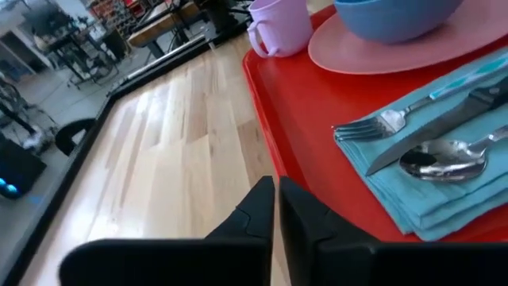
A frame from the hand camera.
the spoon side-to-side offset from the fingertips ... 5.0 in right.
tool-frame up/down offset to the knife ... 0.8 in up.
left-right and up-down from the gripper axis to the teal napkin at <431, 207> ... 4.1 in right / 1.6 in down.
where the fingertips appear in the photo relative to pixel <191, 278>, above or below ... Above.
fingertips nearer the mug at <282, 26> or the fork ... The fork.
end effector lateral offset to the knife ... 6.9 in right.
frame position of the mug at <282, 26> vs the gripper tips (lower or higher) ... Higher.
